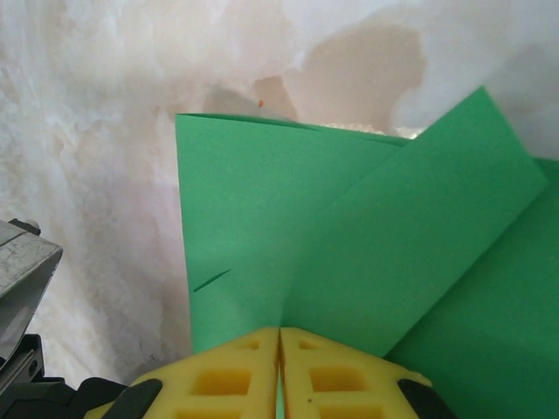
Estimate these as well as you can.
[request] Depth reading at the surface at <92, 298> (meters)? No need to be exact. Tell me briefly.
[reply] About 0.17 meters from the camera.
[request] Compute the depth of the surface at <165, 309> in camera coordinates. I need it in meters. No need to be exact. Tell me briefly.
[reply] Roughly 0.13 meters.
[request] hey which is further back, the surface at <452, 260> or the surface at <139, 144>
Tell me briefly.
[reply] My answer is the surface at <139, 144>.
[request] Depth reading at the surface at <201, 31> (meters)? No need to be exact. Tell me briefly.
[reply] I'd estimate 0.09 meters.
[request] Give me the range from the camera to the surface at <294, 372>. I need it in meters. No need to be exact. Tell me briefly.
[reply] It's roughly 0.07 meters from the lens.
